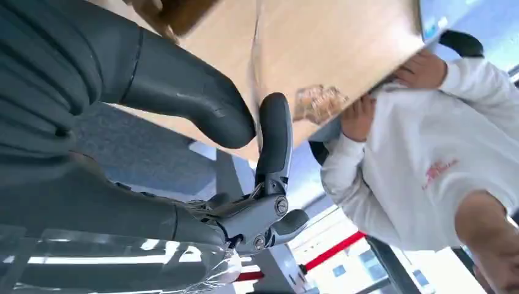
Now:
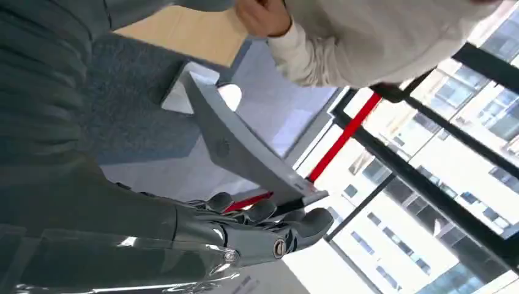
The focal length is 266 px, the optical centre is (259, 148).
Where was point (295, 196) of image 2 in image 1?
[286, 289]
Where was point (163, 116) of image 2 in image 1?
[186, 154]
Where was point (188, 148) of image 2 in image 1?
[199, 187]
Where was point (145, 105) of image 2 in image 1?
[175, 141]
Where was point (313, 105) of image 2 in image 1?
hidden
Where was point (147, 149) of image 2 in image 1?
[160, 178]
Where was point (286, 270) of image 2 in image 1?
out of view
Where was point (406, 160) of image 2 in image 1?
[407, 270]
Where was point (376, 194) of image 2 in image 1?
[368, 291]
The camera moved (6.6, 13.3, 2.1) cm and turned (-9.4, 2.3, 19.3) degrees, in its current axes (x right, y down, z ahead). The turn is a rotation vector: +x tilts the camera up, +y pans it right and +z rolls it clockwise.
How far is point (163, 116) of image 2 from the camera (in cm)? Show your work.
Match in image 1: (186, 154)
Lens distortion: small
With the camera's turn undone = (186, 154) rotated by (9.4, -2.3, -19.3) degrees = (173, 137)
Shift in y = 137 − 116 = 21 px
Pixels from centre = 137 − 148 = -11 px
Depth = (focal length × move down − pixels from centre × move ahead) / shift = (266 × 13.3 − (-11) × 2.1) / 21 = (3537.8 − (-23.1)) / 21 = 3560.9 / 21 = 169.6 cm
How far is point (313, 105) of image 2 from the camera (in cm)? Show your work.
Match in image 1: hidden, so can't triangulate
Depth by eye ≈ 324.5 cm
